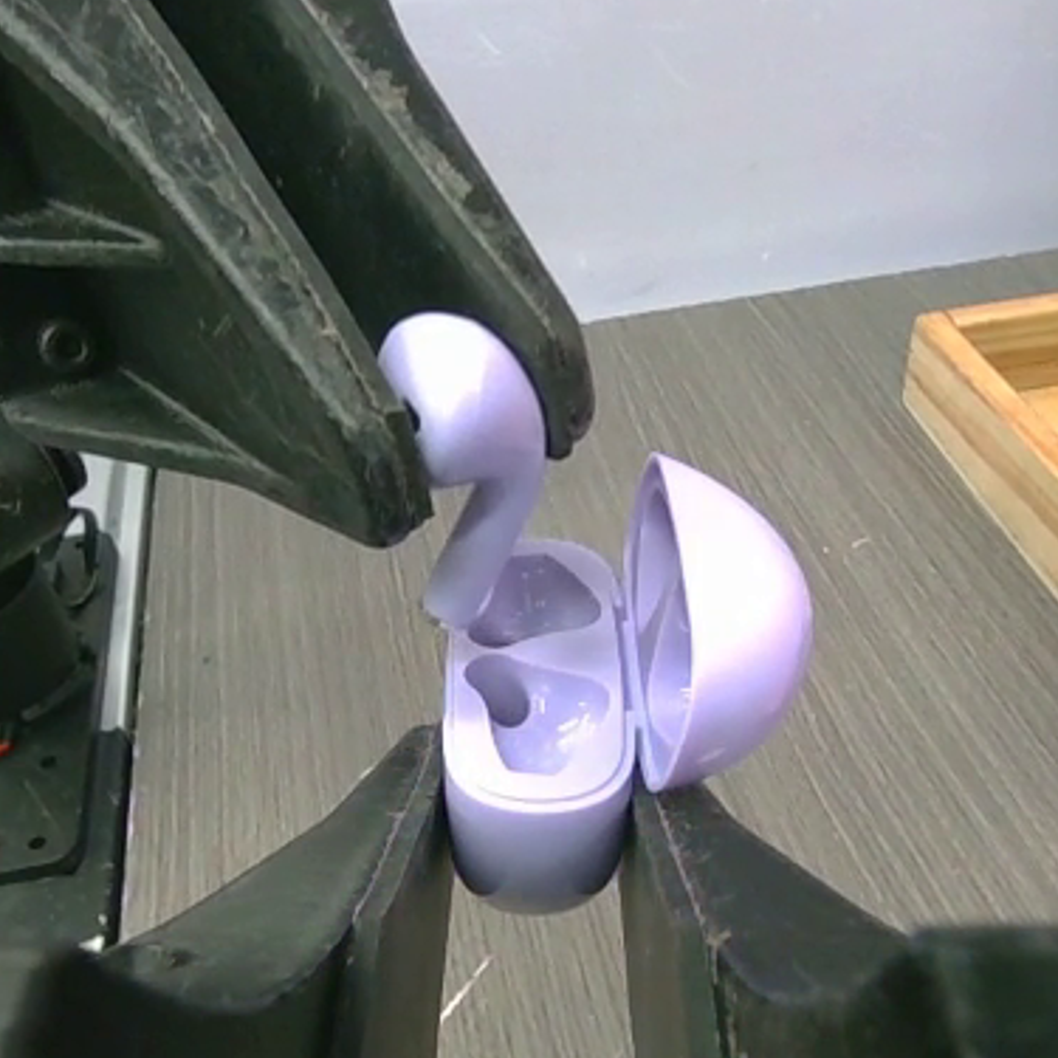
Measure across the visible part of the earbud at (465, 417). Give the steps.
Actual size ≈ 2.7 cm
Edges: (447, 315), (496, 581)
Size in the image = √((496 − 447)² + (581 − 315)²) = 270 px
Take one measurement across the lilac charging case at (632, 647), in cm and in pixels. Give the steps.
Actual size ≈ 4.5 cm
Edges: (449, 815), (768, 525)
Size in the image = √((768 − 449)² + (815 − 525)²) = 431 px
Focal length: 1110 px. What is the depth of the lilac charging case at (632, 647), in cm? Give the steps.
Distance from the camera = focal length × actual size ÷ size in the image = 1110 × 4.5 ÷ 431 = 11.6 cm
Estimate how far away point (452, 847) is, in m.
0.121
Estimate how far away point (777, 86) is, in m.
0.670
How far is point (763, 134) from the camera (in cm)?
68.7
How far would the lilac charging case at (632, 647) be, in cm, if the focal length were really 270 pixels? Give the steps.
Distance from the camera = focal length × actual size ÷ size in the image = 270 × 4.5 ÷ 431 = 2.8 cm
